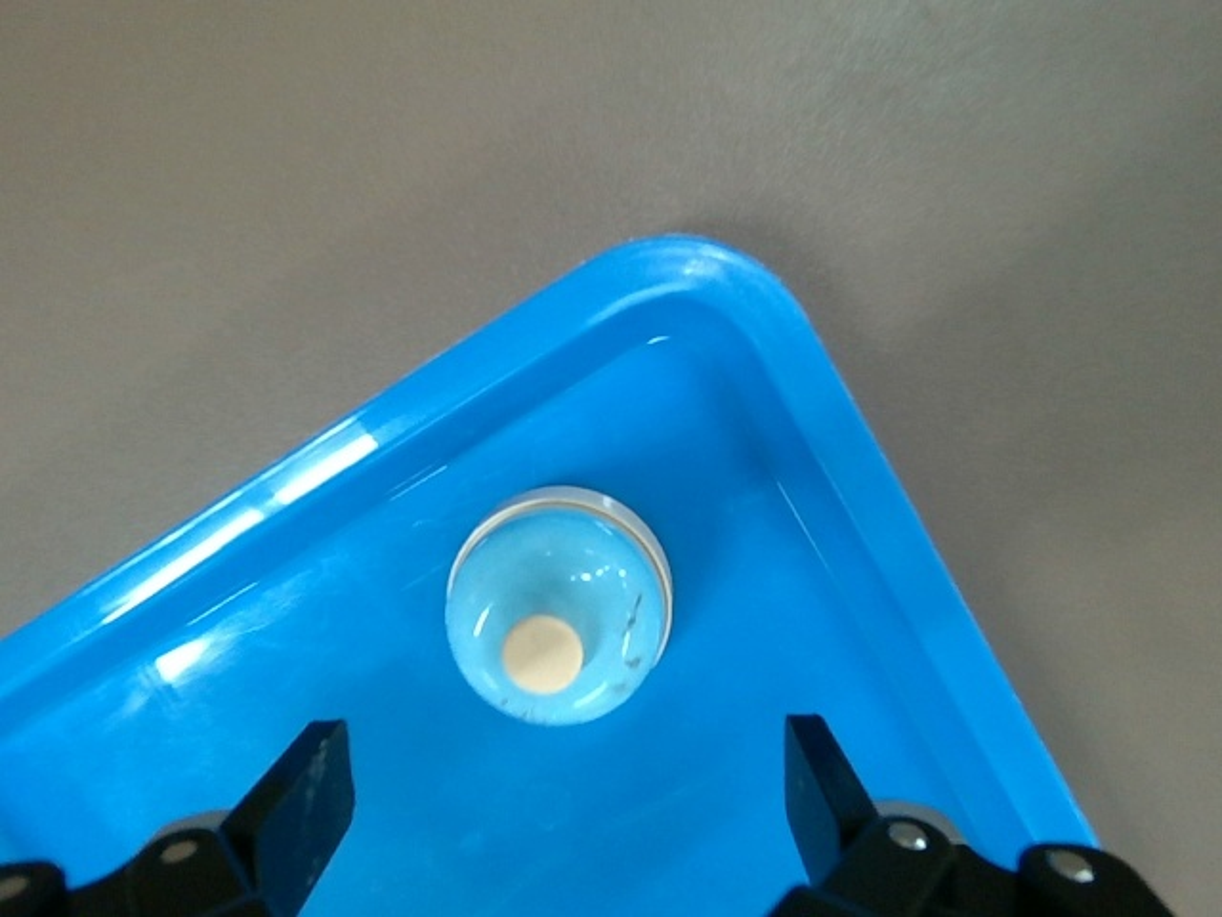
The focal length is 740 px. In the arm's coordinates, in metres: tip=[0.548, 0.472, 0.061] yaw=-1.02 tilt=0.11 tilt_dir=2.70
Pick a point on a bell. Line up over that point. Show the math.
Bell: pixel (560, 606)
Going straight down, the gripper lands at: (579, 684)
Error right in the picture ~ -0.005 m
Error up in the picture ~ 0.021 m
Picture right, in the arm's axes = (cos(yaw), sin(yaw)) = (cos(-1.02), sin(-1.02)) = (0.523, -0.852)
Picture up, in the arm's axes = (-sin(yaw), cos(yaw)) = (0.852, 0.523)
Move = error right * picture right + error up * picture up = -0.005 * (0.523, -0.852) + 0.021 * (0.852, 0.523) = (0.015, 0.015) m
Target = tip + move = (0.548, 0.472) + (0.015, 0.015) = (0.563, 0.487) m
Distance to move = sqrt(0.015**2 + 0.015**2) = 0.021 m
Lined up before the move (within 0.02 m)? 0.021 >= 0.02, so no
